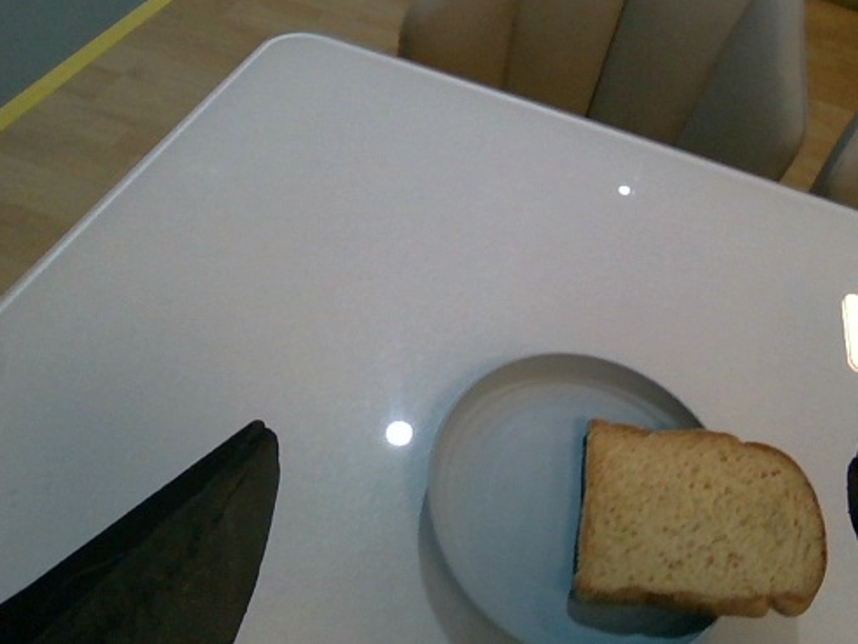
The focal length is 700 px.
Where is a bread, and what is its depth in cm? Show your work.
Pixel: (700, 523)
Edges: (582, 510), (823, 534)
Apparent span = √((823 - 582)² + (534 - 510)²) = 242 px
True span ≈ 13.5 cm
Distance from the camera = focal length · true span / apparent span = 700 · 13.5 / 242 = 39.0 cm
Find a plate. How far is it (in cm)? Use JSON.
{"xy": [507, 453], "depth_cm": 44.0}
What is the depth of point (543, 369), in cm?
47.0
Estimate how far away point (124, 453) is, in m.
0.41
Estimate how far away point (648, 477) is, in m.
0.41
